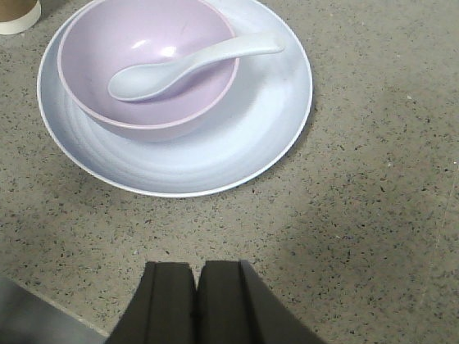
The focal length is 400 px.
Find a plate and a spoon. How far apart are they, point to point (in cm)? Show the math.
Plate: pixel (254, 126), depth ≈ 34.4 cm
Spoon: pixel (139, 82), depth ≈ 35.4 cm
Offset across the image ≈ 10.7 cm
Depth offset = 35.4 - 34.4 = 1.0 cm
Distance = √(offset across the image² + depth offset²) = √(10.7² + 1.0²) = 10.7 cm
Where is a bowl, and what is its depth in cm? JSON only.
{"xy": [117, 34], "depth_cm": 35.0}
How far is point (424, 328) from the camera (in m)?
0.28
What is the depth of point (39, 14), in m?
0.40
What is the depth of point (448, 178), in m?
0.33
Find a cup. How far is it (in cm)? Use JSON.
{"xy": [4, 16], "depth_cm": 37.4}
